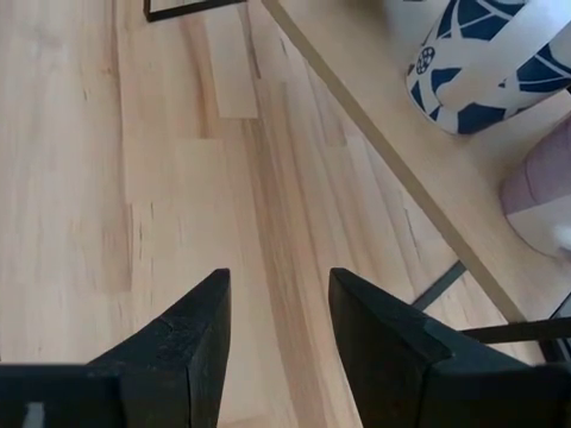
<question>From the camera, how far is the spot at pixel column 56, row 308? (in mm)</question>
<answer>262 mm</answer>
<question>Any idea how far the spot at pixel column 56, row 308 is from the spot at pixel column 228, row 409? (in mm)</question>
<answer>146 mm</answer>
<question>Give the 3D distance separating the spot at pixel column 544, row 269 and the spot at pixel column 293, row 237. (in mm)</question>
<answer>187 mm</answer>
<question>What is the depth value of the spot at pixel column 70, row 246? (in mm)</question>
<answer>281 mm</answer>
